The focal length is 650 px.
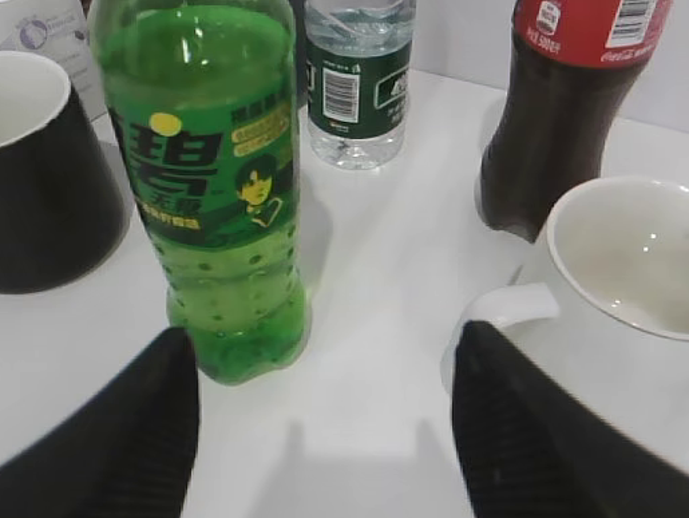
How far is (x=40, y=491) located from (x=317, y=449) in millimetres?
212

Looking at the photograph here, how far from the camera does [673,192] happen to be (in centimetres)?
25.9

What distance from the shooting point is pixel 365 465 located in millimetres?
271

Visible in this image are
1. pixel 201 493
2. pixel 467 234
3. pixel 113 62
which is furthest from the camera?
pixel 467 234

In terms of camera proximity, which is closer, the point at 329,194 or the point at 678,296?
the point at 678,296

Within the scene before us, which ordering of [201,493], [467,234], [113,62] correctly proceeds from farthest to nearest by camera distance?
[467,234] → [201,493] → [113,62]

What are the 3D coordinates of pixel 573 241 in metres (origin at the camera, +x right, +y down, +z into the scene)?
(0.092, -0.007, 0.267)

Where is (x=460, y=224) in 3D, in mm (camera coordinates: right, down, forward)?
(64, -19, 362)

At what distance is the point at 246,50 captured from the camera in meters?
0.182

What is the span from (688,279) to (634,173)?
14.9cm

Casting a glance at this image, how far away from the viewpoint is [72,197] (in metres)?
0.310

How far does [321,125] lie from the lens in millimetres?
377

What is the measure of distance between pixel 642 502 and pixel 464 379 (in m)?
0.046

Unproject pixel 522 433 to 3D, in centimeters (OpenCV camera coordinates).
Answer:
(2.4, 2.3, 8.9)

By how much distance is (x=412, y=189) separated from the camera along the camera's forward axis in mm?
381

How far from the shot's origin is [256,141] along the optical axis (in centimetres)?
19.8

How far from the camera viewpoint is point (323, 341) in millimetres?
309

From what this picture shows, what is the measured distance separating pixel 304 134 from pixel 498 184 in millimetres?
131

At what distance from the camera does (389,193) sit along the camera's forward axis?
14.92 inches

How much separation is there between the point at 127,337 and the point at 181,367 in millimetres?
218

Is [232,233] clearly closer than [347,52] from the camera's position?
Yes

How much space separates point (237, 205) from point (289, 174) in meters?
0.022

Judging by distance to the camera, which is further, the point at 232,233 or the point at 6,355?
the point at 6,355
